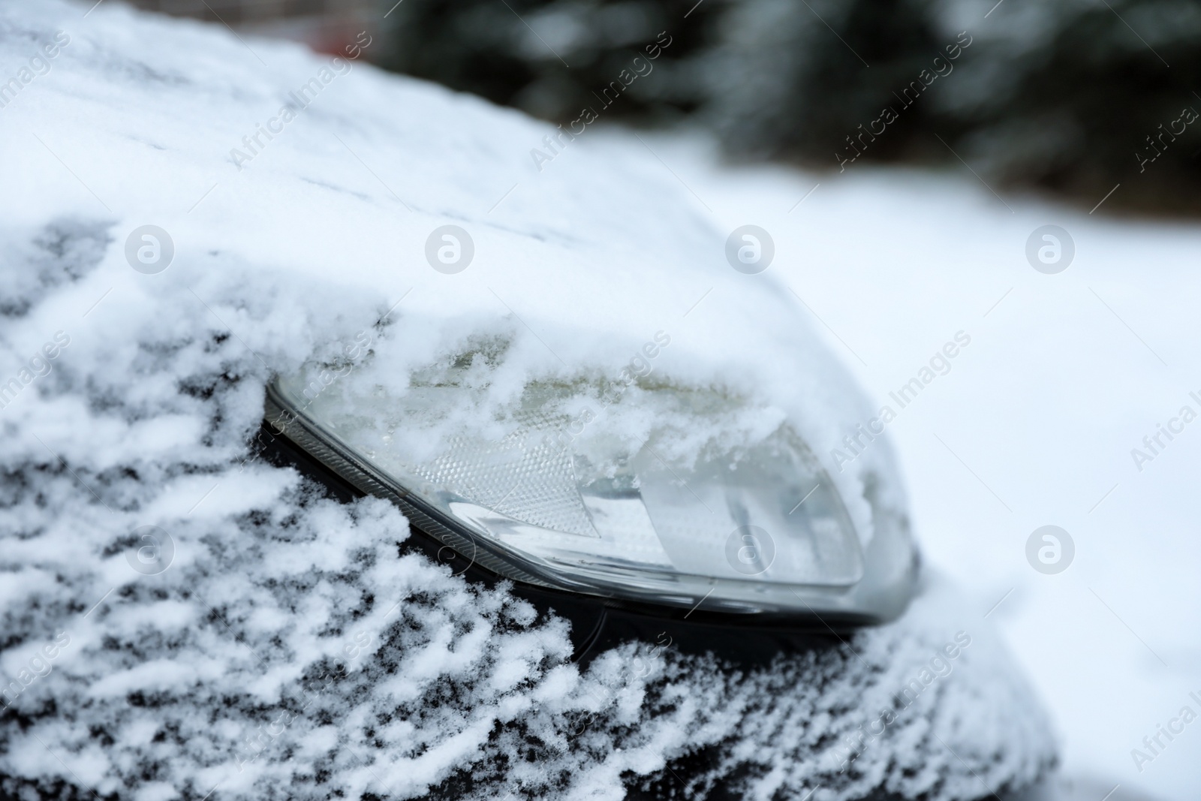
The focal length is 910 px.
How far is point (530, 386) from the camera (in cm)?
63.8
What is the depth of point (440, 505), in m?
0.624
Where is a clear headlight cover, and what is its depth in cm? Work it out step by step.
Pixel: (612, 502)
Edges: (267, 416), (910, 574)
Size in the image = √((910 - 267)² + (574 - 416)²) = 662 px
Real size ≈ 48.0 cm
Depth = focal length × real size / size in the image = 910 × 48.0 / 662 = 66.0 cm
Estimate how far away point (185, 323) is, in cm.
56.1
